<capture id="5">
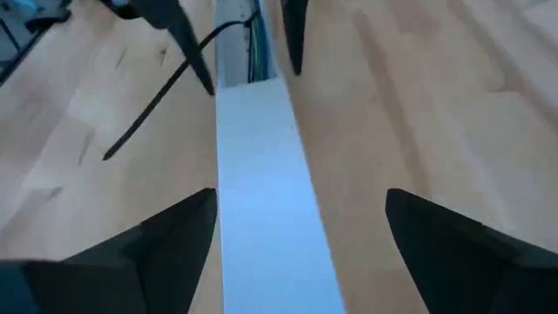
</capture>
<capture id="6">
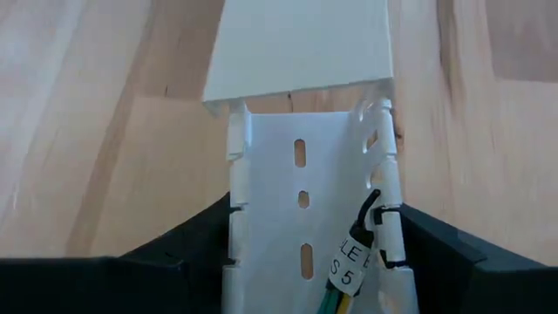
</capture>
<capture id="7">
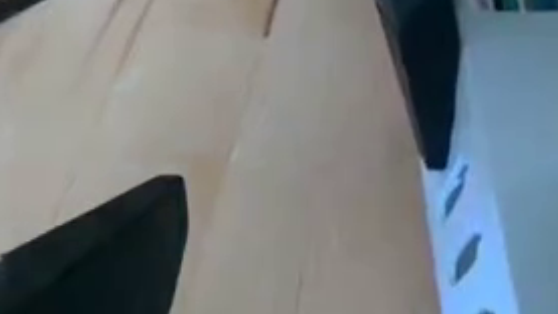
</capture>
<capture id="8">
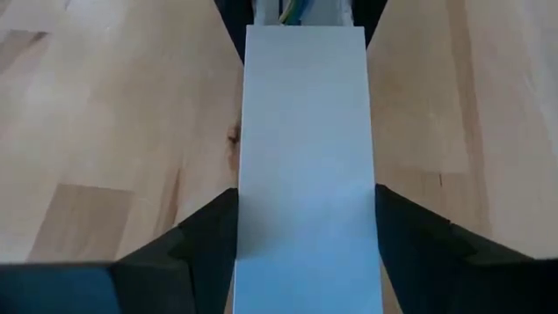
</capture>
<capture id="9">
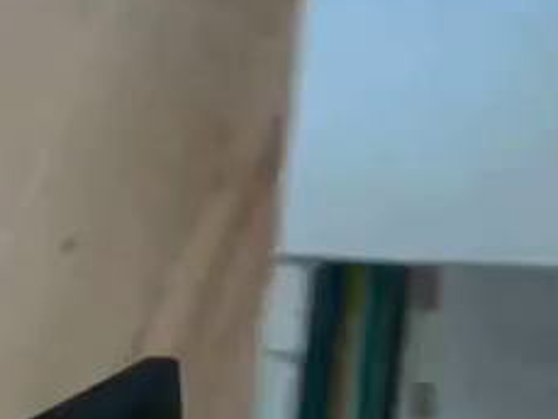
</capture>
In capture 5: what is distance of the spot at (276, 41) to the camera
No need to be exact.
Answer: I'd say 32 cm.
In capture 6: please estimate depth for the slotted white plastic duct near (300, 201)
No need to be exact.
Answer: 10 cm or so.
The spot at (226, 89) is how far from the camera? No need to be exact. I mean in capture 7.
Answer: Approximately 20 cm.
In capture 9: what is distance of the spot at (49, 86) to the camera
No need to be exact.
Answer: Maybe 19 cm.
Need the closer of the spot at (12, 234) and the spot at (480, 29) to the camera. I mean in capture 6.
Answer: The spot at (12, 234) sits closer.
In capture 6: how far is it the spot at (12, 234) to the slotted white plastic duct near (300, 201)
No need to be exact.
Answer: That's roughly 13 cm.
